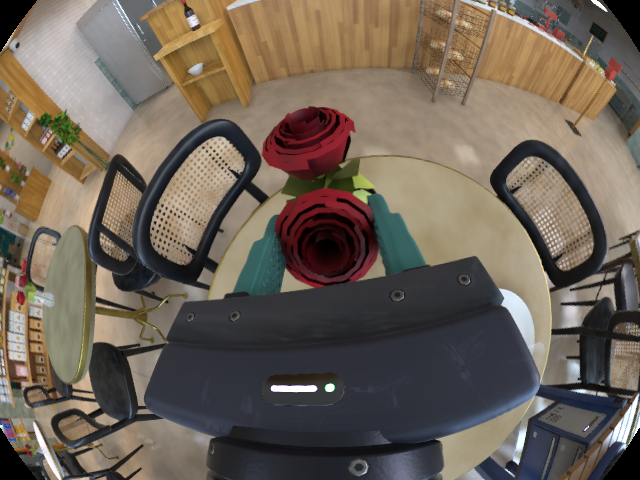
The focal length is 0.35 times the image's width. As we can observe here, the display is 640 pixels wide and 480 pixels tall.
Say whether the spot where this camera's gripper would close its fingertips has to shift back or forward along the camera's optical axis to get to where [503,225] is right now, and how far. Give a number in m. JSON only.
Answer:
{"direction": "forward", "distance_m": 0.178}

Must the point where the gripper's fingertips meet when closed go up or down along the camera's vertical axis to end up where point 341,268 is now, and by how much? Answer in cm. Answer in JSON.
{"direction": "down", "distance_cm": 3.1}

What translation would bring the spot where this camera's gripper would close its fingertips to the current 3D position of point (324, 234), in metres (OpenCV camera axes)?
(-0.003, 0.013, -0.029)

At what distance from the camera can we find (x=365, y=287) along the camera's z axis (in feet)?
0.207

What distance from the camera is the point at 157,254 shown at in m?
0.415

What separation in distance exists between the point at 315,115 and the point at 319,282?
0.108 m

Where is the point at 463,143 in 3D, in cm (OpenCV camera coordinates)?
(104.0, -69.9, 128.2)

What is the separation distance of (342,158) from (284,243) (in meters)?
0.074

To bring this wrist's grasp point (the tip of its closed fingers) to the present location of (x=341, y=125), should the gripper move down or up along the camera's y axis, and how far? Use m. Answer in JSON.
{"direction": "up", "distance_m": 0.053}

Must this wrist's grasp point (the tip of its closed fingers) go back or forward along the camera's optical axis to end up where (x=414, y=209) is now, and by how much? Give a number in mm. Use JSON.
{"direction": "forward", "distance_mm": 211}

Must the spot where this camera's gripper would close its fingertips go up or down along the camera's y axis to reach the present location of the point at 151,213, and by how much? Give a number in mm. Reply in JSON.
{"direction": "up", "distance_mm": 42}

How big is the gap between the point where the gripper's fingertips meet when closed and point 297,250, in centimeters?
4.0

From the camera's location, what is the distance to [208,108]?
1.739 metres

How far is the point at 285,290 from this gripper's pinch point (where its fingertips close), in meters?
0.223

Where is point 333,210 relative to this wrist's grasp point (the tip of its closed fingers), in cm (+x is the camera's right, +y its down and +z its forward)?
(0.2, 0.0, -3.5)

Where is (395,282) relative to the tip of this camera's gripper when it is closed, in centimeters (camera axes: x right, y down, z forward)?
(1.7, 2.8, -9.0)

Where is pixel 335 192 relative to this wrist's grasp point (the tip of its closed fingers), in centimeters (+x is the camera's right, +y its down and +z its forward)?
(0.3, -1.0, -3.2)

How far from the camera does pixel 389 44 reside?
142.7cm

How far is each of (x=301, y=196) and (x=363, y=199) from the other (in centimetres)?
7.5

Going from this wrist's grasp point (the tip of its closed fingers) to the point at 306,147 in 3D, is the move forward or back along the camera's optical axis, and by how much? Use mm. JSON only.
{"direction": "back", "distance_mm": 27}
